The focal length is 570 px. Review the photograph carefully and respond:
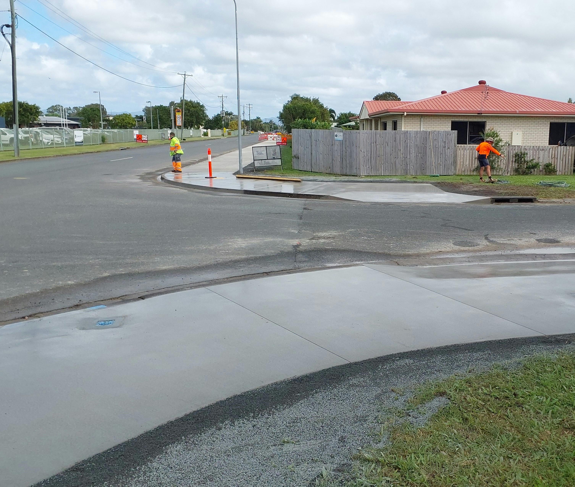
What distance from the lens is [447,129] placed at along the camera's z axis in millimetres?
30453

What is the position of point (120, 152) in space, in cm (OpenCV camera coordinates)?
(-1389, -761, 4747)

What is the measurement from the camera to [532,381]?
4223mm

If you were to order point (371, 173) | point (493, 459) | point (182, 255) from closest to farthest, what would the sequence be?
point (493, 459)
point (182, 255)
point (371, 173)

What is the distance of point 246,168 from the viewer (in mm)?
28938

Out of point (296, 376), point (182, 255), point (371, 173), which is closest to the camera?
point (296, 376)

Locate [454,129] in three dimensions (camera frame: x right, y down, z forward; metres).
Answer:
(9.04, -6.19, 31.02)

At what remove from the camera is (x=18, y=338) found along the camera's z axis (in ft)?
18.3

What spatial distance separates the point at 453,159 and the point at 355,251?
55.6ft

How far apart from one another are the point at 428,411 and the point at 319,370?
1138mm

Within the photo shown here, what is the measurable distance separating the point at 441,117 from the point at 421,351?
2753 centimetres

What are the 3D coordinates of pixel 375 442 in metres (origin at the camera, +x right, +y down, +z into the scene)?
(0.54, 1.22, 3.49)

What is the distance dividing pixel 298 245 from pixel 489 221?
5.09 metres

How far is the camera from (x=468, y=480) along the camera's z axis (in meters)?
3.01

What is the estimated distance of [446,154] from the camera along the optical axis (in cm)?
2498

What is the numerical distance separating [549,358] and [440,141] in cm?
2128

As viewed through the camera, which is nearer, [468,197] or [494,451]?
[494,451]

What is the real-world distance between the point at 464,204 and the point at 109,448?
14.3 meters

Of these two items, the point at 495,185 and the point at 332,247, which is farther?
the point at 495,185

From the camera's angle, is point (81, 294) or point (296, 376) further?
point (81, 294)

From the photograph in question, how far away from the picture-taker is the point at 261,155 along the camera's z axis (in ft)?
88.5

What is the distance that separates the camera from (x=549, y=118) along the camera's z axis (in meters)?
30.8

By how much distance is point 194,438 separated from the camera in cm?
366
